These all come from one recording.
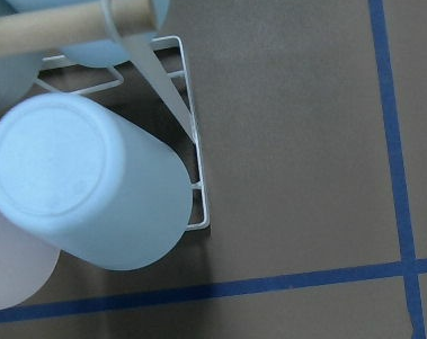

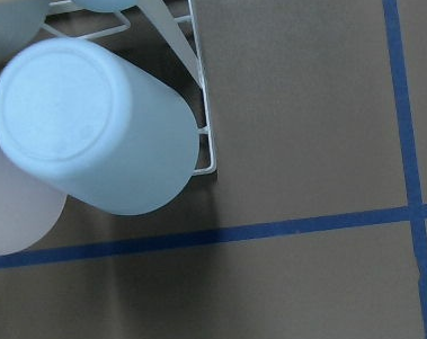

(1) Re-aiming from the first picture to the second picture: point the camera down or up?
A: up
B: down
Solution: B: down
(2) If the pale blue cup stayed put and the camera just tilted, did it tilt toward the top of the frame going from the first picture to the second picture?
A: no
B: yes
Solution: A: no
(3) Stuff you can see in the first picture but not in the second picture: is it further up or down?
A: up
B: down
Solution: A: up
